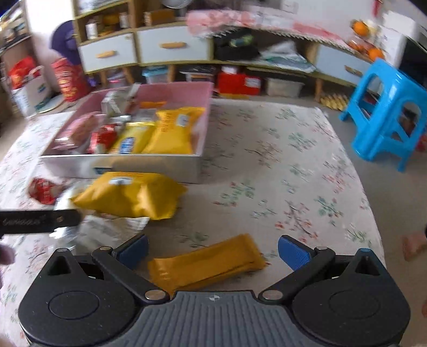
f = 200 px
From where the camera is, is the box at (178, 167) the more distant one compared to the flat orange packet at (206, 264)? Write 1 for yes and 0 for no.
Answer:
1
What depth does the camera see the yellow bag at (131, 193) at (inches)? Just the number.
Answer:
7.1
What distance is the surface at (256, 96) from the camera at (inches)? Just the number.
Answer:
40.9
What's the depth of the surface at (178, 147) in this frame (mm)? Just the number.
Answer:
229
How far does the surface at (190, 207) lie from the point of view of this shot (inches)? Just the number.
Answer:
8.7
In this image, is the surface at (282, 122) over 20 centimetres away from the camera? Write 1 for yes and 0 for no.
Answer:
1
